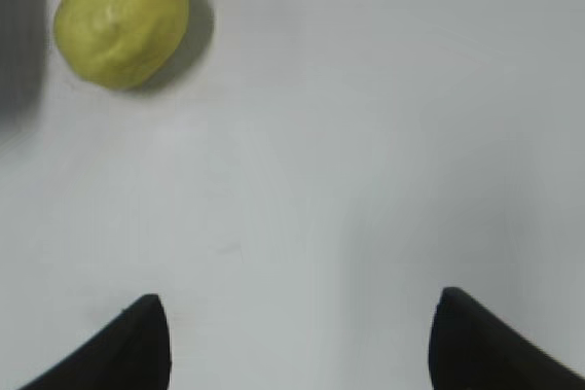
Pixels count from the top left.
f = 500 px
<question>How much more forward travel do the fingers need to be level with the lemon at column 120, row 40?</question>
<answer>0.189 m ahead.</answer>
<question>Does reaching the lemon at column 120, row 40 mean moving the hand left or right?</question>
<answer>Should be left.</answer>
<question>Give the up/down error between the gripper's forward axis and the lemon at column 120, row 40, measured in the wrist camera view.</question>
<answer>0.052 m up relative to the gripper axis.</answer>
